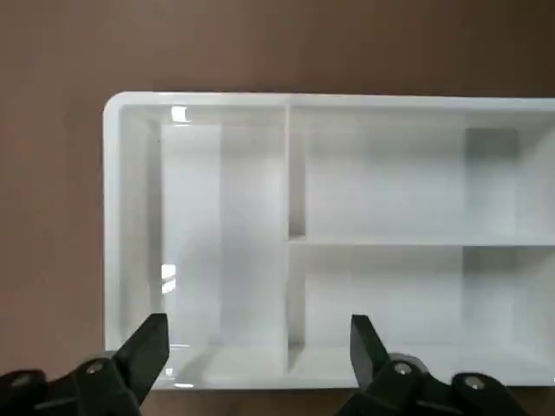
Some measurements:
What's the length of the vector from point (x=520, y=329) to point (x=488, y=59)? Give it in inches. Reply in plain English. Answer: Roughly 6.2 inches.
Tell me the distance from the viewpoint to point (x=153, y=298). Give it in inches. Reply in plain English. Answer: Approximately 7.4 inches.
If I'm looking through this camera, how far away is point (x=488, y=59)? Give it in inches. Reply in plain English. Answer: Maybe 7.8 inches.
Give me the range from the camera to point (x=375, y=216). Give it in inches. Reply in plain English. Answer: 7.7 inches.
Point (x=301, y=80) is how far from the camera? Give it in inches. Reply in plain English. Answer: About 7.7 inches.
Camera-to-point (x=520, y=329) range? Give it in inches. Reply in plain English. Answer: Close to 7.4 inches.
